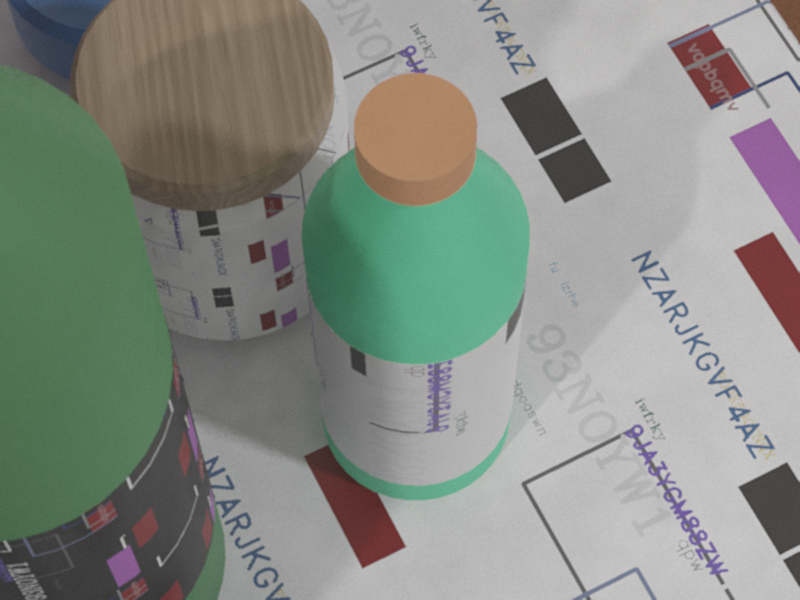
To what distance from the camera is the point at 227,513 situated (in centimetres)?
66.0

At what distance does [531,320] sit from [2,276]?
0.302 m

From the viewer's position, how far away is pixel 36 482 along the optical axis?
46.8cm

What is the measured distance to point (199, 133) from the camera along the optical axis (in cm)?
59.6

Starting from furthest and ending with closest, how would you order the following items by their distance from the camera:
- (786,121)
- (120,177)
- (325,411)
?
(786,121) > (325,411) > (120,177)

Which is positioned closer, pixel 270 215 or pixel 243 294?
pixel 270 215

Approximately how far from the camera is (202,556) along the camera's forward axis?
60.4 cm

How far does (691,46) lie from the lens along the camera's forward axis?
730 mm

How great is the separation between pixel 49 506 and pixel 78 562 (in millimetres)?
44

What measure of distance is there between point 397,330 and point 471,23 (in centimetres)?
22.3

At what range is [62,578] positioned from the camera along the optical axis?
52.9 cm

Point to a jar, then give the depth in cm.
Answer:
(217, 147), 59.4 cm

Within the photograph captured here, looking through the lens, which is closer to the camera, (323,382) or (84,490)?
(84,490)

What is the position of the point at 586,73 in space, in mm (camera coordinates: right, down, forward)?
(65, -79, 726)

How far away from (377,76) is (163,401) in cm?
25.0

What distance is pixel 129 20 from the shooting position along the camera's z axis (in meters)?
0.612

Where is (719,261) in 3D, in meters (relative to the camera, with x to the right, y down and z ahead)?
(0.107, -0.013, 0.695)

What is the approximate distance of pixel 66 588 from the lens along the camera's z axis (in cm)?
53.7
